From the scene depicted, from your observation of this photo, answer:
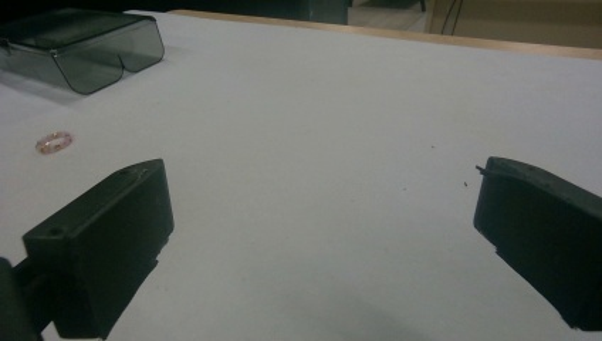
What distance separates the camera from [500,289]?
0.132m

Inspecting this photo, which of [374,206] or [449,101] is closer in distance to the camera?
[374,206]

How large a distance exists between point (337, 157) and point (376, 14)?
303.6cm

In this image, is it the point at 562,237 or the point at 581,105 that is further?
the point at 581,105

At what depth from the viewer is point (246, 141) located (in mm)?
235

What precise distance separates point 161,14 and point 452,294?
2.177 feet

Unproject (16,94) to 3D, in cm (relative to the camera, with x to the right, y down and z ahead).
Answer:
(-31.0, -8.3, 33.4)

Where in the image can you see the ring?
(56, 142)

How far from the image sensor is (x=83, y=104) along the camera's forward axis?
304mm

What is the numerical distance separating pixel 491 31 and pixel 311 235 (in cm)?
146.8

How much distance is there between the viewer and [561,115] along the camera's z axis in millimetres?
231

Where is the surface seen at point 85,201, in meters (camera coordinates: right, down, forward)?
(-0.045, 0.006, 0.064)

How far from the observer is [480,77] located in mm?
291

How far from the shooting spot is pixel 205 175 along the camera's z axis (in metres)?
0.207

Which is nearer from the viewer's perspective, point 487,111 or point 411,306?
point 411,306

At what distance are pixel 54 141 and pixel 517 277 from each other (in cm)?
33.1

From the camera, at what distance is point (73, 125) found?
10.73 inches

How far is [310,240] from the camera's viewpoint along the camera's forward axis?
0.159 m
